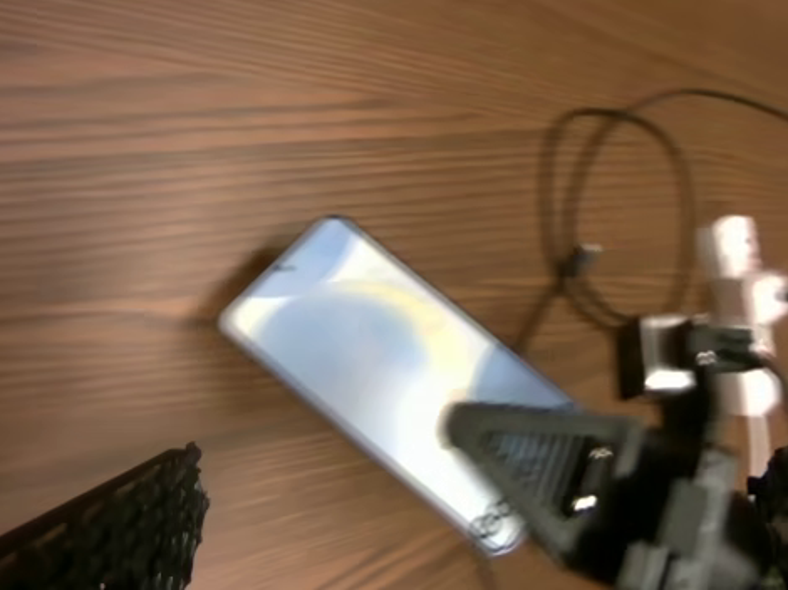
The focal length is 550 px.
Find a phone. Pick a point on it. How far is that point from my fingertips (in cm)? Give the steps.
Where the fingertips would meet: pixel (462, 482), depth ~ 9.5 cm
Phone: pixel (359, 336), depth ~ 24.2 cm
Ahead = object depth - fingertip depth = 24.2 - 9.5 = 14.7 cm
Right of the fingertips ~ -4.7 cm
Down from the fingertips ~ -1.3 cm
Straight-line distance = sqrt(ahead**2 + right**2 + down**2) = sqrt(14.7**2 + (-4.7)**2 + (-1.3)**2) = 15.5 cm
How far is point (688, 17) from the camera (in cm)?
54.9
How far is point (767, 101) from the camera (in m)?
0.641
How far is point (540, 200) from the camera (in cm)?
42.6
